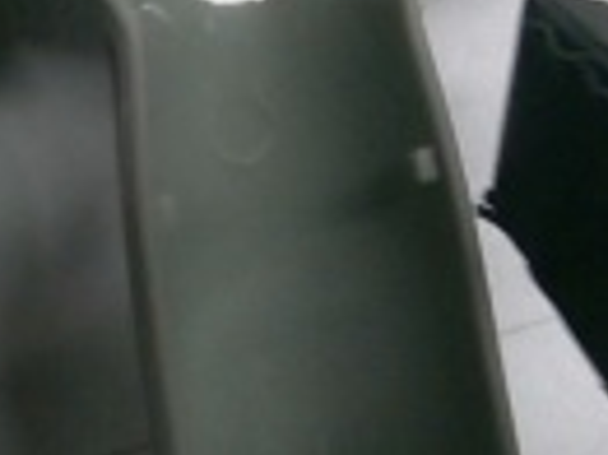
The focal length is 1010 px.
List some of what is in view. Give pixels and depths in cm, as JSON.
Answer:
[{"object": "grey dustpan", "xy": [299, 299], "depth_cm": 9.1}]

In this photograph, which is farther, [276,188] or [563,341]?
[563,341]

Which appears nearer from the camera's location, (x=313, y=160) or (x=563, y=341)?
(x=313, y=160)

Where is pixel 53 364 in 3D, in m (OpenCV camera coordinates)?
(-0.028, 0.015, 0.110)

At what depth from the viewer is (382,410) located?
0.292ft

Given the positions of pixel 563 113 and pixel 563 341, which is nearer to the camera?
pixel 563 113

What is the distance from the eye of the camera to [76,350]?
0.111m

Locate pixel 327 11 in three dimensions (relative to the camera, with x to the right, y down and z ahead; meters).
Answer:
(0.002, -0.021, 0.098)

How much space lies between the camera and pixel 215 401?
0.286ft

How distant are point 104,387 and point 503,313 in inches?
1.96

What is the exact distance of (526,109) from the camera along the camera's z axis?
3.74 inches

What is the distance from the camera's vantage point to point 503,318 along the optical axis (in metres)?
0.129

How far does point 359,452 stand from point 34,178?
0.046 m

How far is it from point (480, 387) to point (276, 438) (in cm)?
1.8

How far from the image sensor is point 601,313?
8.7cm

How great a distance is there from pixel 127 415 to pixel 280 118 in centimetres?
4.1

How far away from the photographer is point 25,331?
10.9 cm

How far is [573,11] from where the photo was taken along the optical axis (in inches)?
3.63
